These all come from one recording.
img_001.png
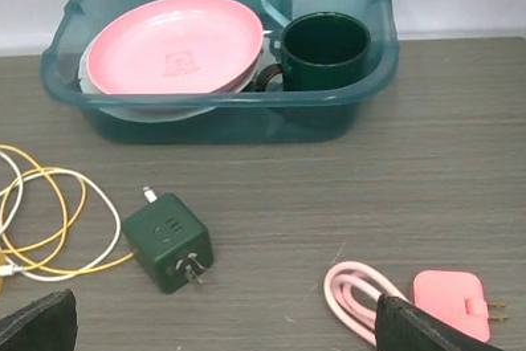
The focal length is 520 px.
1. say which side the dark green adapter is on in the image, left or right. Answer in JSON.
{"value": "left"}
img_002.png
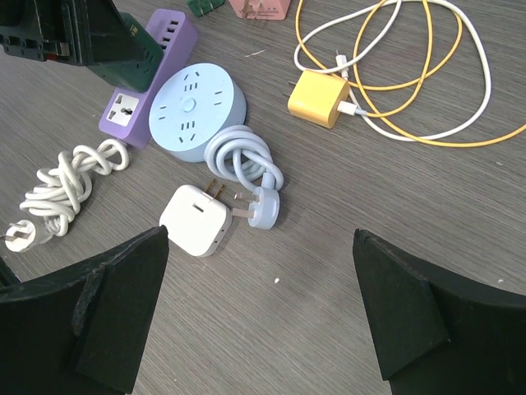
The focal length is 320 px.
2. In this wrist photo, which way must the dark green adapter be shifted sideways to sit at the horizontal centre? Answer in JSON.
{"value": "right"}
